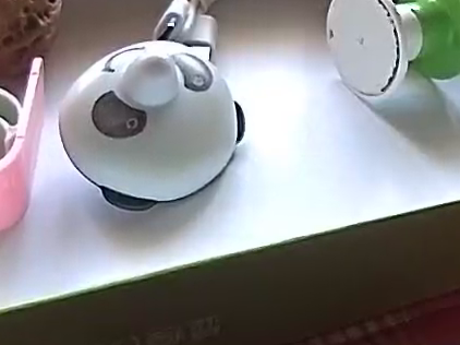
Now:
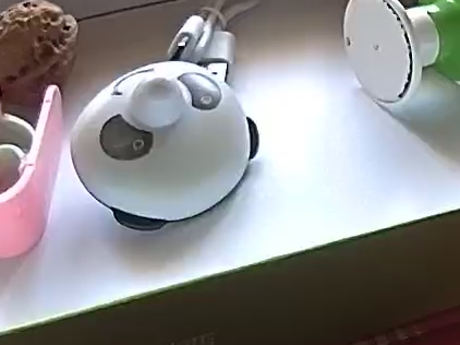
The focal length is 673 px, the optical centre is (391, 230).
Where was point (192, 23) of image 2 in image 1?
[178, 4]
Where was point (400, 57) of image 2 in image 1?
[387, 51]
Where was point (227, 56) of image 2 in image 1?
[210, 40]
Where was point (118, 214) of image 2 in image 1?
[107, 193]
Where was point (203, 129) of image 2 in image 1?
[194, 110]
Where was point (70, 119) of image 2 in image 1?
[54, 94]
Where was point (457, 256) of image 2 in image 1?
[454, 245]
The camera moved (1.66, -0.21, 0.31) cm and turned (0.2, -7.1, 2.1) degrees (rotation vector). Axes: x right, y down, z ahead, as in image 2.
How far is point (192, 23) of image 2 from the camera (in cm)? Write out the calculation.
Same point in image 1: (178, 4)
Lens distortion: too large to triangulate
Depth: about 17.8 cm
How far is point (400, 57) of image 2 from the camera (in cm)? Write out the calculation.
Same point in image 1: (387, 51)
Lens distortion: small
Corrected for the turn = (387, 51) rotated by (-0.2, 7.1, -2.1) degrees = (464, 51)
Disparity in x = 464 - 400 = 64 px
Pixels from centre = 464 - 391 = 73 px
Depth = (focal length * move right - pixels from centre * move ahead) / disparity = (673 * 1.66 - 73 * 0.31) / 64 = (1117.18 - 22.63) / 64 = 1094.55 / 64 = 17.1 cm
